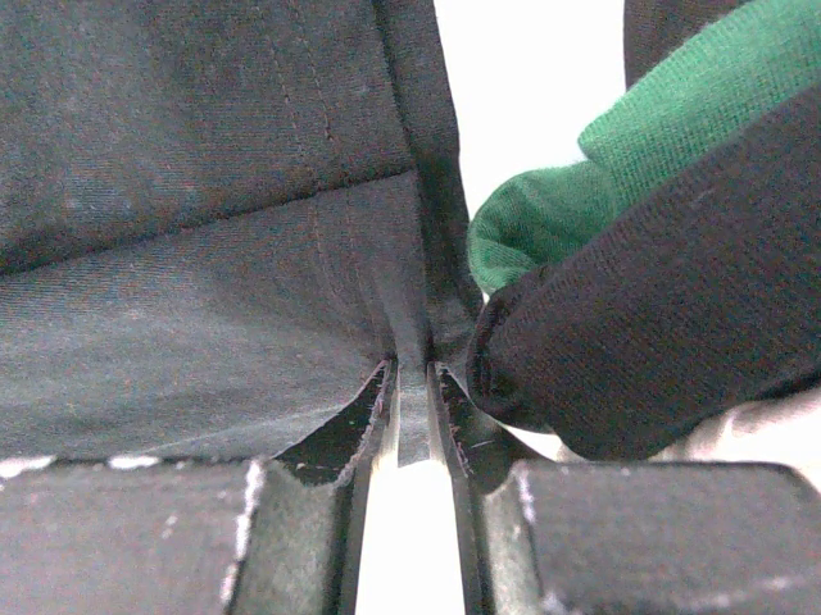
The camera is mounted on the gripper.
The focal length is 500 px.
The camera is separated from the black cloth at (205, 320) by 12 centimeters.
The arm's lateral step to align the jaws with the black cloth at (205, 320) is 5 centimeters left.
